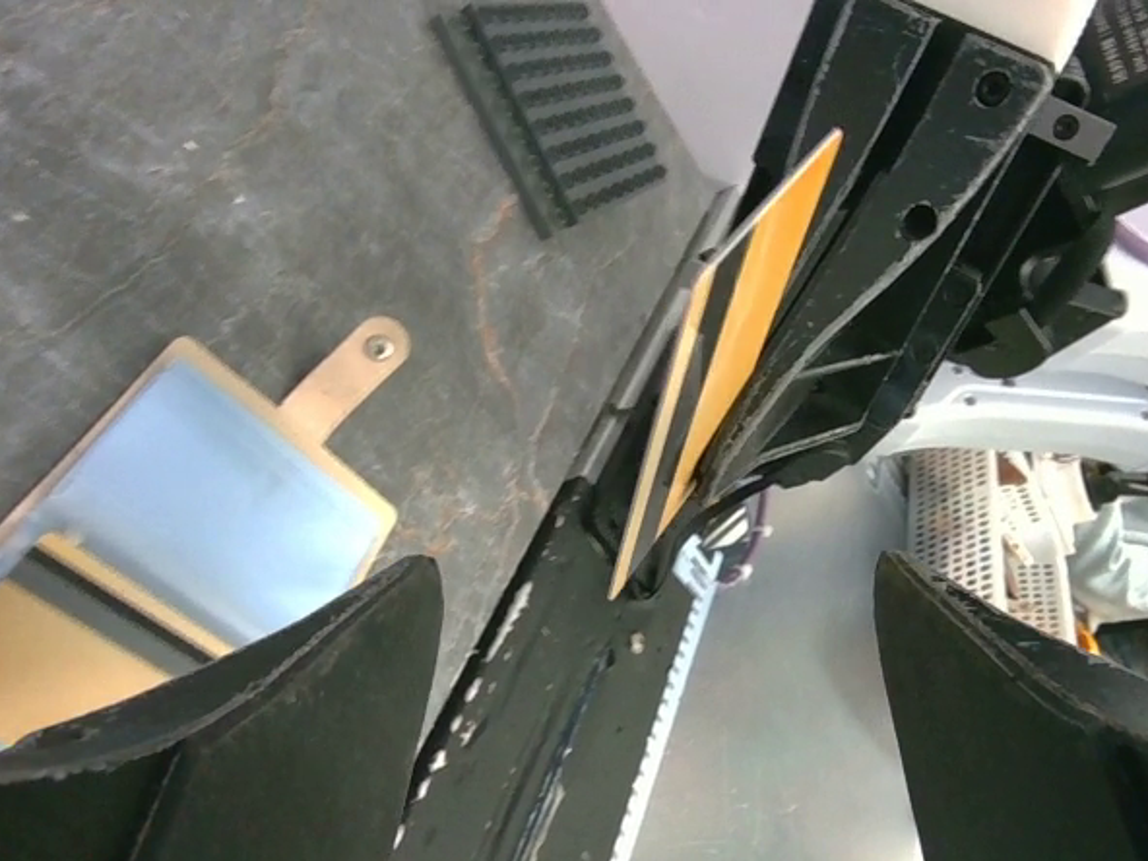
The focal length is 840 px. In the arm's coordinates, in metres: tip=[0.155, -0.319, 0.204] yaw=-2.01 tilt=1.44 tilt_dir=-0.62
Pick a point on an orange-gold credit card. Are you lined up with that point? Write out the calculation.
Orange-gold credit card: pixel (689, 406)
Spot straight below the gripper: (159, 709)
Error right in the picture ~ 0.009 m
Error up in the picture ~ 0.038 m
Picture right, in the arm's axes = (cos(yaw), sin(yaw)) = (cos(-2.01), sin(-2.01)) = (-0.425, -0.905)
Picture up, in the arm's axes = (-sin(yaw), cos(yaw)) = (0.905, -0.425)
Move = error right * picture right + error up * picture up = 0.009 * (-0.425, -0.905) + 0.038 * (0.905, -0.425) = (0.031, -0.024) m
Goal = tip + move = (0.155, -0.319) + (0.031, -0.024) = (0.186, -0.343) m
Distance to move = sqrt(0.031**2 + (-0.024)**2) = 0.039 m
Lined up (within 0.02 m)? 0.039 >= 0.02, so no
